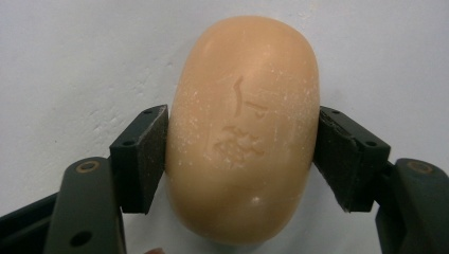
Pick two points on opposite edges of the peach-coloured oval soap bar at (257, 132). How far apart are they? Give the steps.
Actual span ≈ 5.1 cm
Edges: (171, 118), (313, 141)
Span in pixels = √((313 − 171)² + (141 − 118)²) = 144 px
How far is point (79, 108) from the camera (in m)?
0.11
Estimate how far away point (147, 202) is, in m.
0.08
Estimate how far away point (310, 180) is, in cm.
10.8
